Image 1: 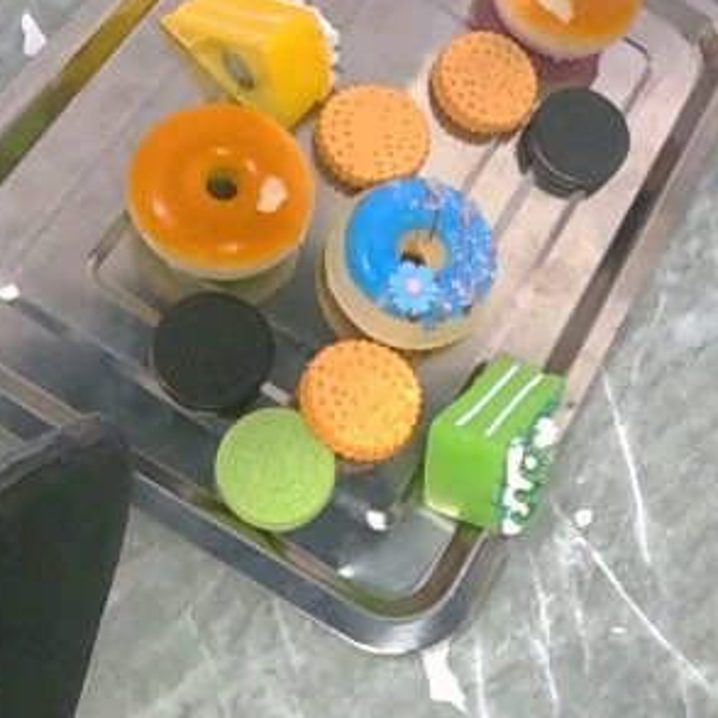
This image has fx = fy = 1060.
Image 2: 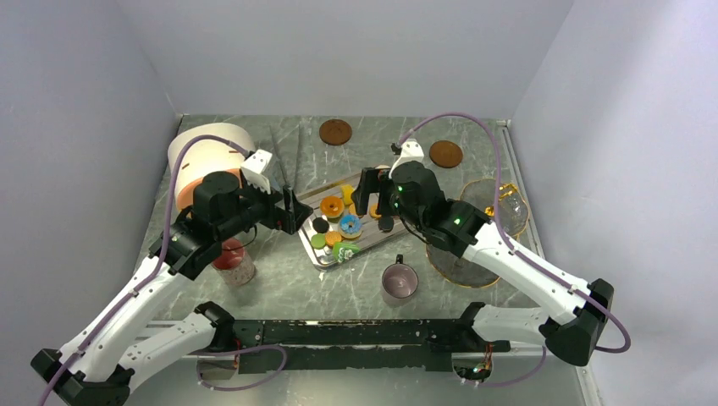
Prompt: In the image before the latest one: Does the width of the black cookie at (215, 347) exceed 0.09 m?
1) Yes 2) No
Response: 2) No

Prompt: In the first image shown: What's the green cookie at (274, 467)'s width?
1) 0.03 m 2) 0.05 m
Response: 2) 0.05 m

